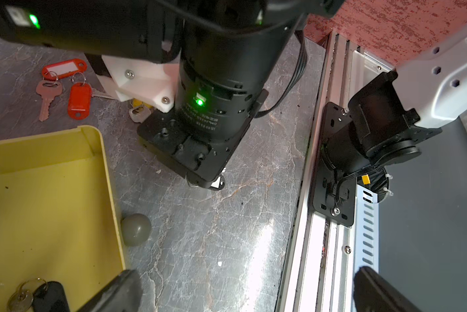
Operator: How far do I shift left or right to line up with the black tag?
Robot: left 0.171 metres
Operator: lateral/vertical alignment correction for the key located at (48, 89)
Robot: left 0.240 metres, then up 0.029 metres
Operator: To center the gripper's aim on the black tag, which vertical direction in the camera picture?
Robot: down
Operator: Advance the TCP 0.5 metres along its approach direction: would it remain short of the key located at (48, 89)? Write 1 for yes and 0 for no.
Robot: 0
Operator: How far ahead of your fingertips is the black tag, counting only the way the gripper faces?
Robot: 0.056 metres
